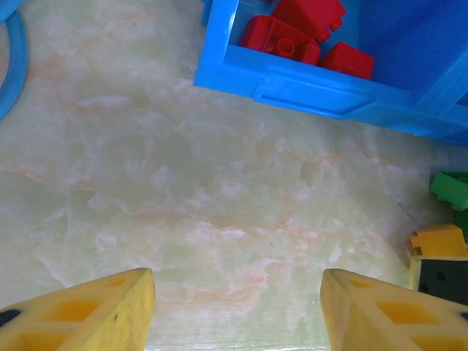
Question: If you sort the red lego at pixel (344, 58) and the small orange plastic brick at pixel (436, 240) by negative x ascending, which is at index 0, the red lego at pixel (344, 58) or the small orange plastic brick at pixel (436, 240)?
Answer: The small orange plastic brick.

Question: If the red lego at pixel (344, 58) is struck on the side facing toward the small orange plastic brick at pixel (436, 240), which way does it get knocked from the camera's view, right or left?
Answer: Left.

